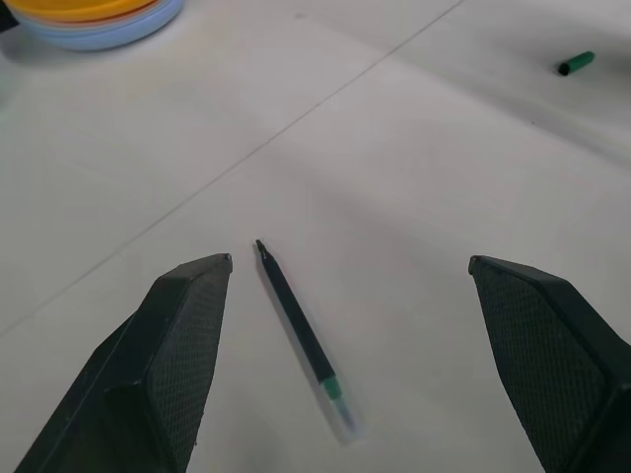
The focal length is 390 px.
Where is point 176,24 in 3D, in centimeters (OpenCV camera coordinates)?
(-15.5, -24.0, 43.0)

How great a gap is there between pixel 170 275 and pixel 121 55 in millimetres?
420

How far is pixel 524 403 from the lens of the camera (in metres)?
0.077

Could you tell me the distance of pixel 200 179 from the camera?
29.5 cm

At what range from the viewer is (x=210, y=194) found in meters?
0.285

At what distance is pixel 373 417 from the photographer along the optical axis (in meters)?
0.187

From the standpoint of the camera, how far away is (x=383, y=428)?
18.3 centimetres

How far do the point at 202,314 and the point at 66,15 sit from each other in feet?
1.364

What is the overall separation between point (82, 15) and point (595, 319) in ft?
1.492

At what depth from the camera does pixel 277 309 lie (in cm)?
22.8

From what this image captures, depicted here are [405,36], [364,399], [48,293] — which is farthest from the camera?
[405,36]

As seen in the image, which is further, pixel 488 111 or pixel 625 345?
pixel 488 111

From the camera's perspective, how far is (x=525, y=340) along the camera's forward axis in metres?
0.077

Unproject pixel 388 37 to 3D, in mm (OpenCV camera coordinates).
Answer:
(72, -197, 378)

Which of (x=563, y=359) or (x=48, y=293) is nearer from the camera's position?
(x=563, y=359)

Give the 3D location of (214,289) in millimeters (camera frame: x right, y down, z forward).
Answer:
(-23, 12, 89)

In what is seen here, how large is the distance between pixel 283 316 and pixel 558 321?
0.172m

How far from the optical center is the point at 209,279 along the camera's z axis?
0.280 feet

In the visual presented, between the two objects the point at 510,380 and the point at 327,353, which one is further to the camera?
the point at 327,353

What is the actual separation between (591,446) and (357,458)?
13.8 cm

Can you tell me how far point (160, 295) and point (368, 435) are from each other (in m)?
0.148

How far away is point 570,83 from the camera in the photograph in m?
0.318

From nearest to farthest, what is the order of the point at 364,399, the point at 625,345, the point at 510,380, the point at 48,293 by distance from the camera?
the point at 625,345
the point at 510,380
the point at 364,399
the point at 48,293
